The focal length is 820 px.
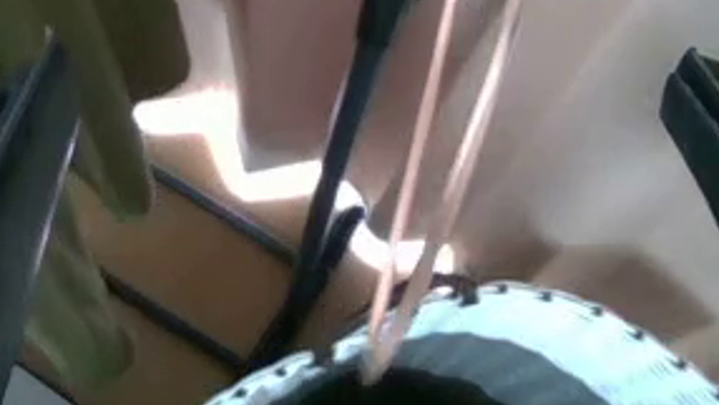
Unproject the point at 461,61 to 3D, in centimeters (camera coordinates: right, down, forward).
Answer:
(9.6, -13.3, 76.8)

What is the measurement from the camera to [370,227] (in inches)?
45.09

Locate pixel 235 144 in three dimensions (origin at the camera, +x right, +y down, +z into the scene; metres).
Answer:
(-0.178, -0.083, 1.163)

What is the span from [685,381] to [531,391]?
216 mm

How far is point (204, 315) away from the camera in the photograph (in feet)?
3.557

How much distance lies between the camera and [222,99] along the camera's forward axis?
1.134 m

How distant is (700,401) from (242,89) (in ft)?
1.883

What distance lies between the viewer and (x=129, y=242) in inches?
43.24

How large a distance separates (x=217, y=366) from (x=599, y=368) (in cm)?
49.0

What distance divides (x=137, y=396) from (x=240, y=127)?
1.201ft

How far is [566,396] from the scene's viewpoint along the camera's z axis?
894 millimetres

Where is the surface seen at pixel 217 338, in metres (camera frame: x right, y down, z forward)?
(-0.185, 0.175, 1.079)

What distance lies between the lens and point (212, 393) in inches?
41.57

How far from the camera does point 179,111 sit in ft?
3.801

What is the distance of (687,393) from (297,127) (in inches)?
21.21

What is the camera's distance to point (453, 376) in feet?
3.206

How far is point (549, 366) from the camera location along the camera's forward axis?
33.85 inches
